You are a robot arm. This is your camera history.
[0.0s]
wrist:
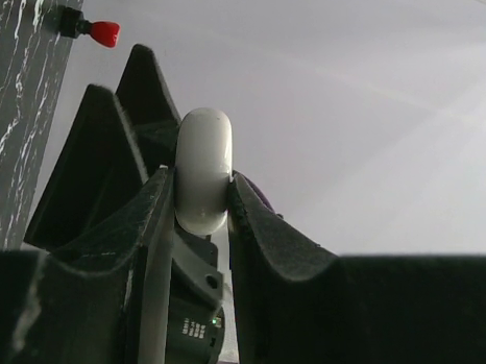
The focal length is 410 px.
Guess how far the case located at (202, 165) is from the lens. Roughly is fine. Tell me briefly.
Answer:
Approximately 0.14 m.
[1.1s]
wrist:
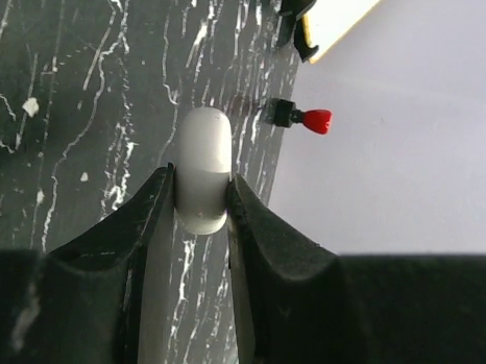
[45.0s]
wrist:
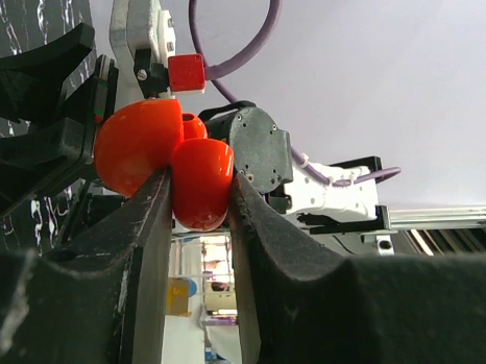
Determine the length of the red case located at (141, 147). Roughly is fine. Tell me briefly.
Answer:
0.04 m, roughly.
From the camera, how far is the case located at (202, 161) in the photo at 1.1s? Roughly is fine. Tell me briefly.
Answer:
Estimated at 0.14 m.
